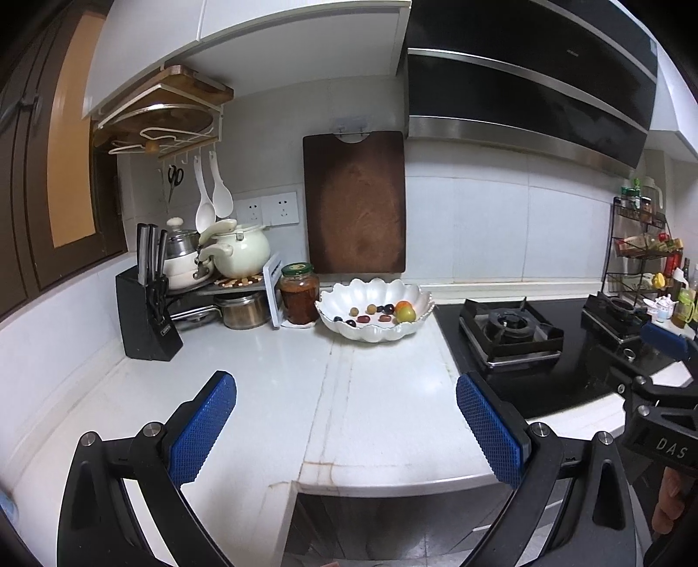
In the actual world, the spot at x=218, y=410 is how far from the fruits near x=379, y=313? Tell me briefly. -> Roughly 627 millimetres in a straight line.
does the white countertop near x=270, y=384 exceed 1000 millimetres in distance from the camera
Answer yes or no. -> no
is the stove near x=511, y=333 behind the spot at x=216, y=181 depth-wise
Answer yes or no. -> no
Depth to the fruits near x=379, y=313, please. Tell me briefly. -> Estimated at 702 millimetres.
Estimate the camera's range to the white bowl near x=349, y=333. Tell me briefly. -> 550 millimetres or so.
What is the depth value of the spot at x=439, y=226? Tell me briefly. -> It's 707 millimetres away.
